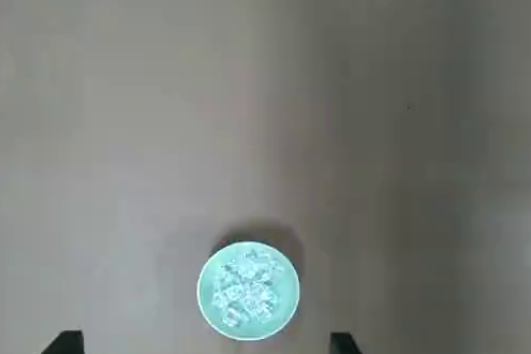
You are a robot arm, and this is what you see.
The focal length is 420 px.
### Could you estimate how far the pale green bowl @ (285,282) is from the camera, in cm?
57.1 cm

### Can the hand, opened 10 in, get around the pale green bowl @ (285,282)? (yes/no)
yes

